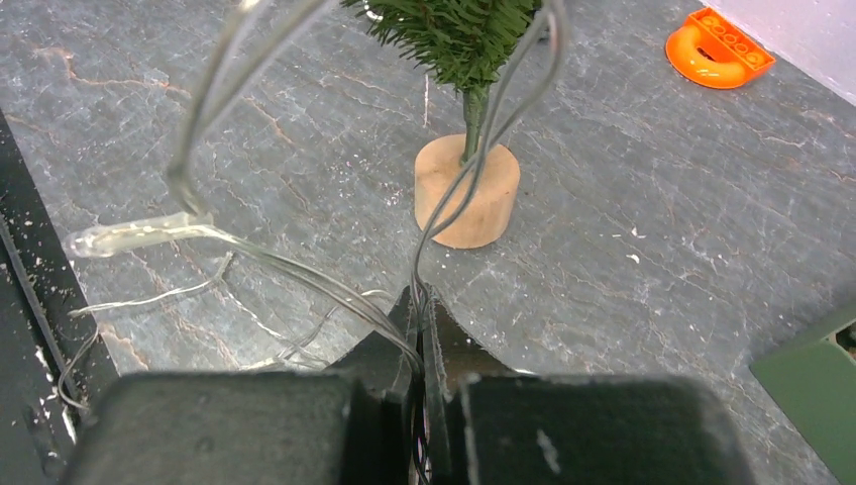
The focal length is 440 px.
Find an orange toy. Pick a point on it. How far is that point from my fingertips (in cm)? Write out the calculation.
Where the fingertips would meet: at (422, 294), depth: about 14.9 cm
Orange toy: at (712, 53), depth: about 46.9 cm
Forward = object depth - fingertip depth = 46.9 - 14.9 = 32.0 cm
Right of the fingertips: about 31.2 cm
Down from the fingertips: about -22.5 cm
Straight-line distance = sqrt(forward^2 + right^2 + down^2) = sqrt(32.0^2 + 31.2^2 + (-22.5)^2) = 50.0 cm
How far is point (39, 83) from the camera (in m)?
0.379
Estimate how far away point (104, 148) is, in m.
0.353
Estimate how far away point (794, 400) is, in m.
0.289
